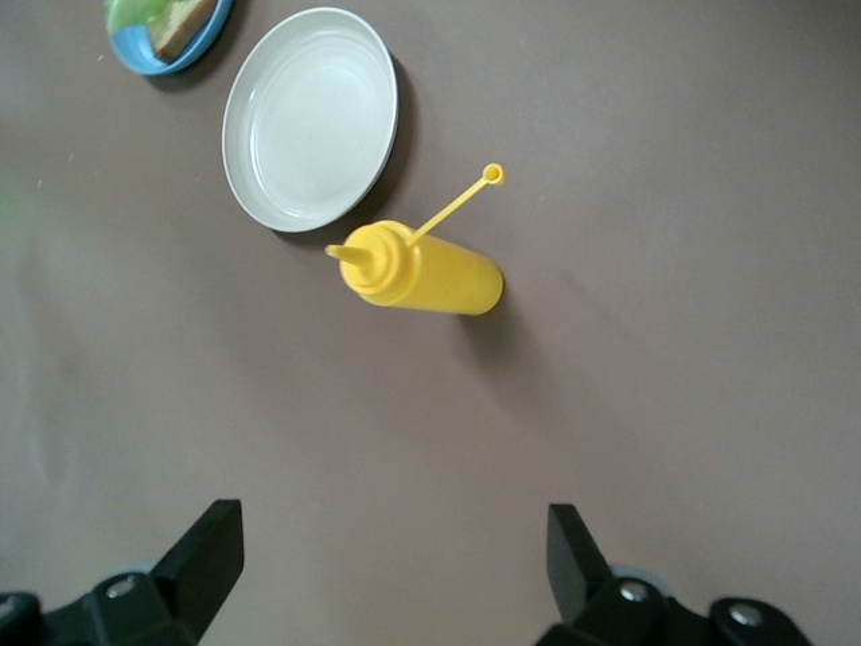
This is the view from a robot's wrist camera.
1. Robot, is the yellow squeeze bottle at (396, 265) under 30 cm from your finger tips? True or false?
True.
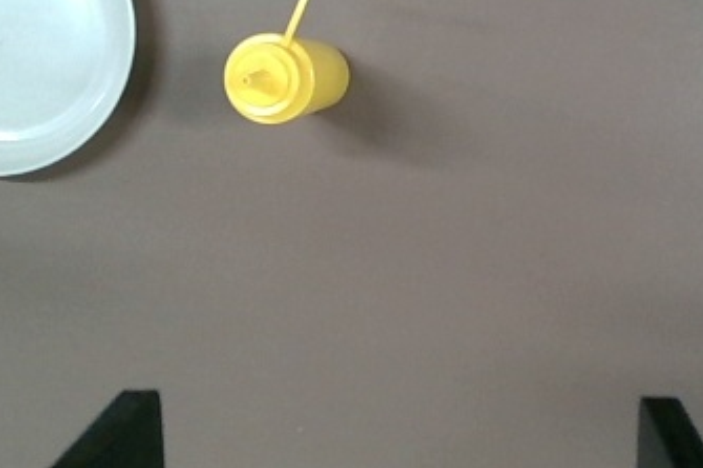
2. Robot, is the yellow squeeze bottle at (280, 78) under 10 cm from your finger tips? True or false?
False.
